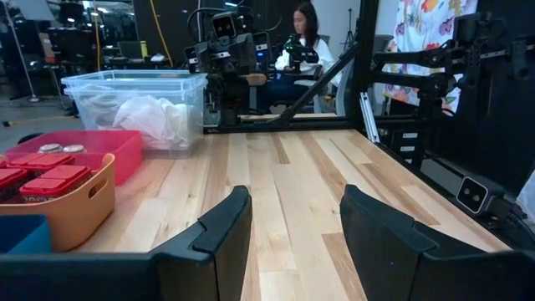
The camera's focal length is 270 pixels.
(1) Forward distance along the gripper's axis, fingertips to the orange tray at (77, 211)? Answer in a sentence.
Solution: Along the tool axis, the orange tray sits beyond the tool tip by 18.3 centimetres.
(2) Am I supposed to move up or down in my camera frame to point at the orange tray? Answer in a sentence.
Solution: For the fingers to point right at the orange tray, the wrist-cam view says move down.
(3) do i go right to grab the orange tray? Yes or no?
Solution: No
